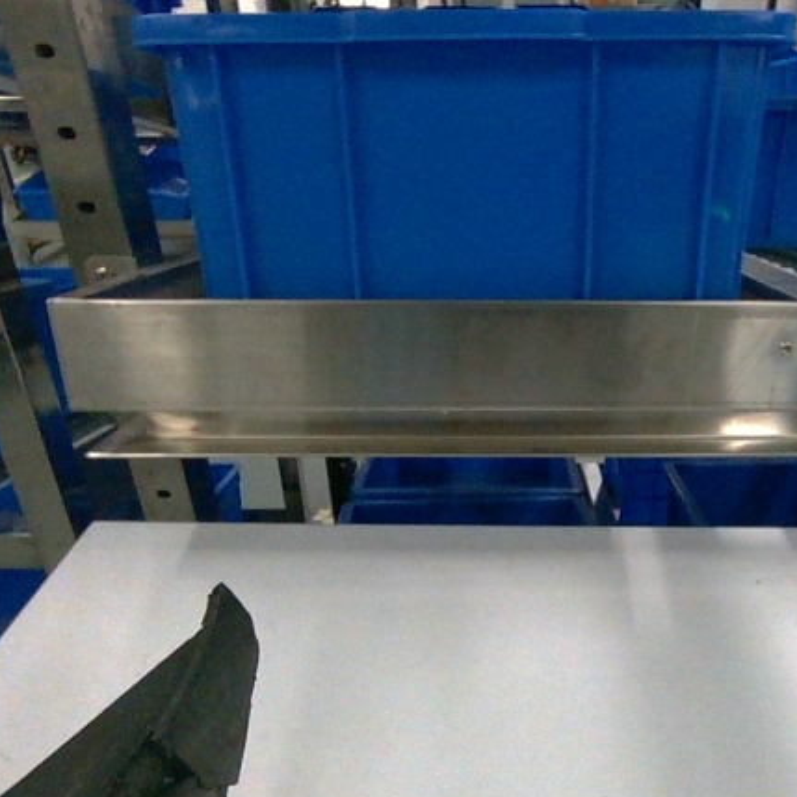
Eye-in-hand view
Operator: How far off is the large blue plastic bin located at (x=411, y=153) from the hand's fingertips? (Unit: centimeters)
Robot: 37.7cm
